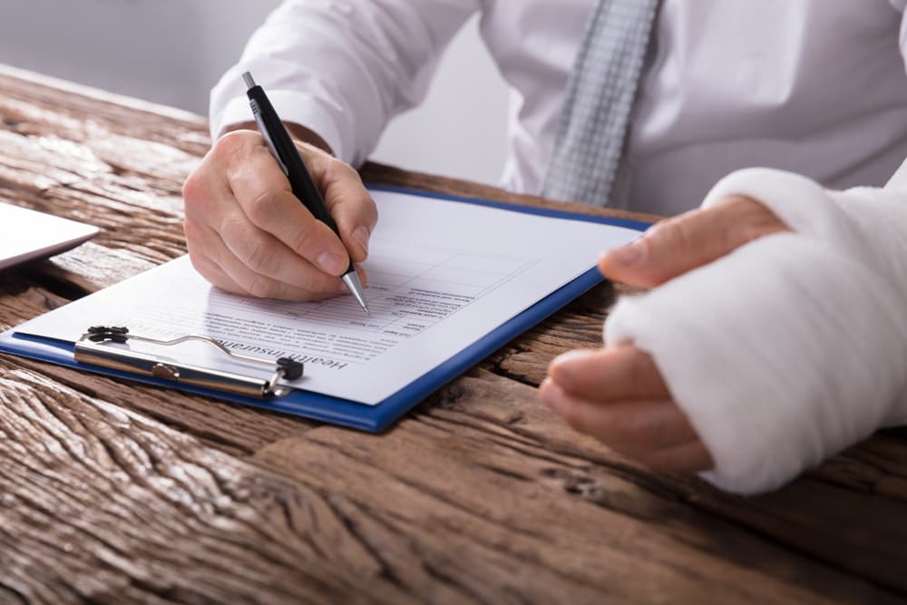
Lengthwise, the white paper form comes in at around 32.6 cm.
Regardless of how they appear in the image, the bigger of the clipboard clip spring and the black pen is the black pen.
Between the black pen and the clipboard clip spring, the one that comes first in depth is the clipboard clip spring.
The physical width of the black pen comes out to 1.0 cm.
Judging by eye, the white paper form is 73.3 cm from the camera.
